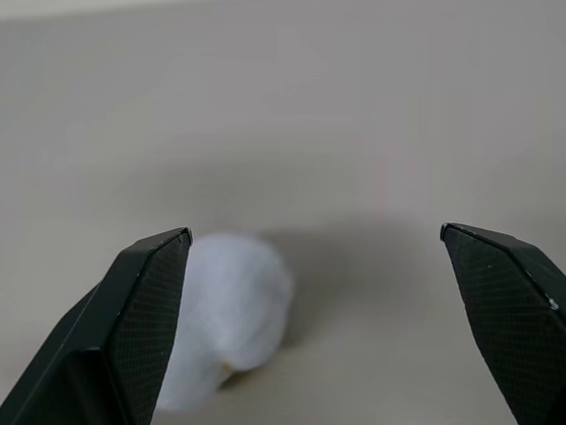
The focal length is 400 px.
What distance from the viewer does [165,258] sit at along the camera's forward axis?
0.085 metres

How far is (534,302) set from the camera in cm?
7.1

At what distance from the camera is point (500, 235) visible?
0.295 feet

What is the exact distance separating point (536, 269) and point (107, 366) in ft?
0.251

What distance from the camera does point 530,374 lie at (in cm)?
7.2

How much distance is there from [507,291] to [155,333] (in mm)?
69

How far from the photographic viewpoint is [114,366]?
0.201ft

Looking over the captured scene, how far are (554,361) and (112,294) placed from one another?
0.244 ft

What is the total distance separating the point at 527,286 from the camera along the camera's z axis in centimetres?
7.2

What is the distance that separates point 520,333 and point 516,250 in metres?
0.016

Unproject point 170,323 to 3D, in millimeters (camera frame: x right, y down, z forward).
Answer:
(-25, 24, 86)

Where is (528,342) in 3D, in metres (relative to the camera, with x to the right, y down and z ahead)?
(0.044, 0.023, 0.072)

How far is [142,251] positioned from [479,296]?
0.073 metres

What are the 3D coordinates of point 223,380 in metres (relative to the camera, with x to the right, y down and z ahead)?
(-0.020, 0.057, 0.137)

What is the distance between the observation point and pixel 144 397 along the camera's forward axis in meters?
0.071

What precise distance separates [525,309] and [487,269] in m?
0.014

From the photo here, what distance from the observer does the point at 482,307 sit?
87 millimetres

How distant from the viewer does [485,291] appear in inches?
3.40
